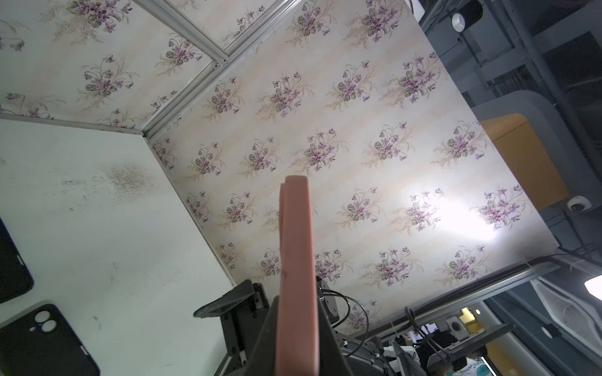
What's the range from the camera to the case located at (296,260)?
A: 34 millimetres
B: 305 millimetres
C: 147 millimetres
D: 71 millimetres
D
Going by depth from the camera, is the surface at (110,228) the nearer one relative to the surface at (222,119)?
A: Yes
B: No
A
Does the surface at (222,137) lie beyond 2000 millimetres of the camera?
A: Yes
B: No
B
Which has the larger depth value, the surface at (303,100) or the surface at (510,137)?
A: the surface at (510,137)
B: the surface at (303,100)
A
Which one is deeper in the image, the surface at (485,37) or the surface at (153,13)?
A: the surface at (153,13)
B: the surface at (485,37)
B
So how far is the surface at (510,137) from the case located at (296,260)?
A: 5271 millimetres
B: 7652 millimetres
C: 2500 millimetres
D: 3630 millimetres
C
